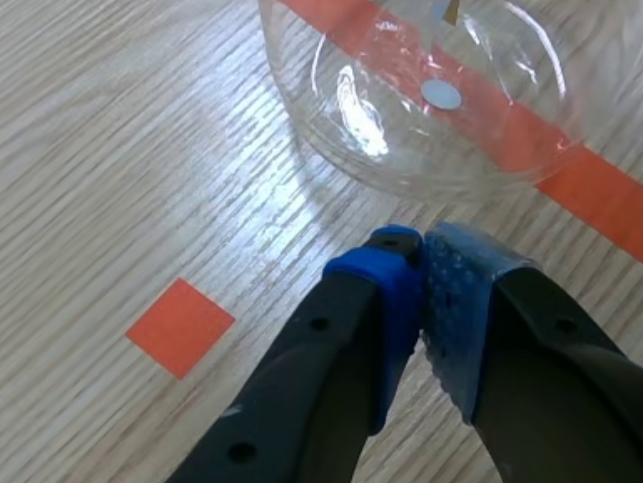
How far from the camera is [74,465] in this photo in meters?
0.159

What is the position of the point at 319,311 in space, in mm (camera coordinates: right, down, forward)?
(0, 12, 114)

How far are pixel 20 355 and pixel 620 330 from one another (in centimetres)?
15.0

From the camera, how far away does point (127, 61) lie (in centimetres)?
20.6

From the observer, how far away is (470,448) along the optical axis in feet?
0.496

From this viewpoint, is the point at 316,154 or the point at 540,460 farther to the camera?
the point at 316,154

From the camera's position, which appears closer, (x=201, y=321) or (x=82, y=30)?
(x=201, y=321)

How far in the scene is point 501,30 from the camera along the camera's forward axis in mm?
198

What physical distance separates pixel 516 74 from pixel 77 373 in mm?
146

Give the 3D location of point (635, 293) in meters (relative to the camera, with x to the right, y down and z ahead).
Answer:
(0.080, 0.013, 0.162)

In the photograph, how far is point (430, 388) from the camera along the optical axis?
15.8cm

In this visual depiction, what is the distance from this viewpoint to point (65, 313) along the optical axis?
0.174m

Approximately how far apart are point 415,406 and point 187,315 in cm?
6.2

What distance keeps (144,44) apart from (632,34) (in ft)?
0.496

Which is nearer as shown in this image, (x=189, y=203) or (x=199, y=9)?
(x=189, y=203)

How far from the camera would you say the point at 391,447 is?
0.503ft

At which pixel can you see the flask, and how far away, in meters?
(466, 15), 0.201 meters

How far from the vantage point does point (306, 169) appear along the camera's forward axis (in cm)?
18.5
